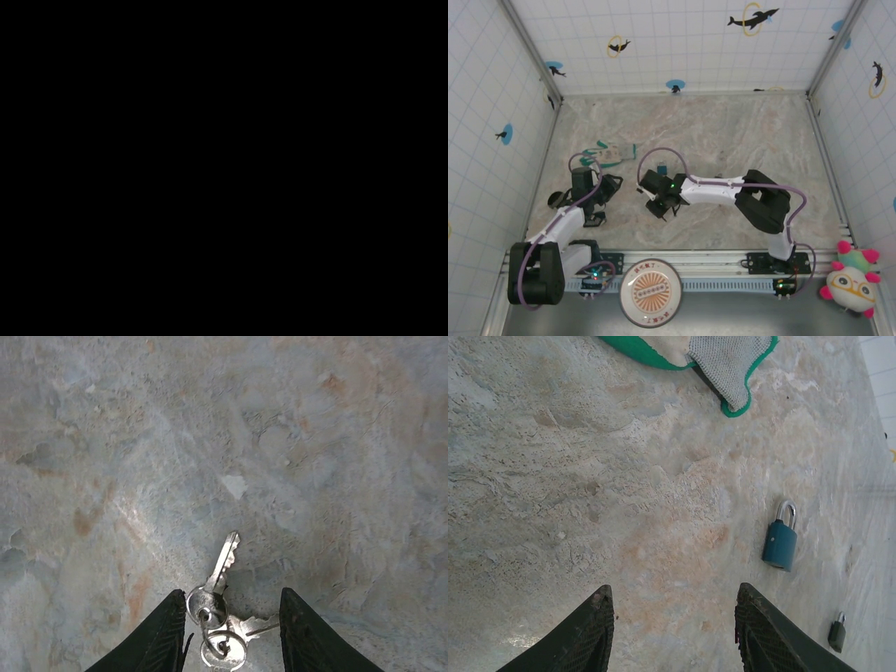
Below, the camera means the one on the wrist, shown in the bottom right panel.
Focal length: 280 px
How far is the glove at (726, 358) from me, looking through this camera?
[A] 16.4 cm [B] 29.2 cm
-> [A]
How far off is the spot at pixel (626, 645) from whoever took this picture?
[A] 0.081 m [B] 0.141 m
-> [B]
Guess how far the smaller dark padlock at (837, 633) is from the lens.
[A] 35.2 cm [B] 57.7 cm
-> [A]
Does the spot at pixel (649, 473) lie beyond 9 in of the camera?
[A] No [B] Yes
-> [A]
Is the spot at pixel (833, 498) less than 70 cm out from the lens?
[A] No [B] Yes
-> [B]
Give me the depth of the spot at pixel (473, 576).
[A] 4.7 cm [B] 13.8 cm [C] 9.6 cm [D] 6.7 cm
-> [C]
